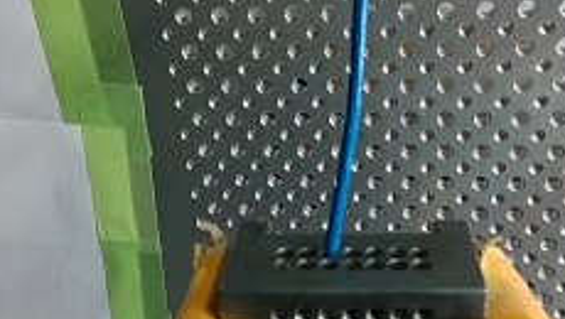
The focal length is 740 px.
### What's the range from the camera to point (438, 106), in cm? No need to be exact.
Around 40 cm.

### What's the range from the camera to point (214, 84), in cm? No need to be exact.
Around 42 cm.

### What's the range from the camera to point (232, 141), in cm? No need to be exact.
Around 43 cm.

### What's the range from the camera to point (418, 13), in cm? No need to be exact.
Around 38 cm.

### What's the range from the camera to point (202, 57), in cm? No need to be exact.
Around 41 cm.

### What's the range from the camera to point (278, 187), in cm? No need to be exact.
Around 44 cm.

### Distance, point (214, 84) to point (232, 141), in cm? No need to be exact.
4 cm

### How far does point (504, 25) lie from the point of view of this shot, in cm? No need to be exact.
It's about 38 cm away.

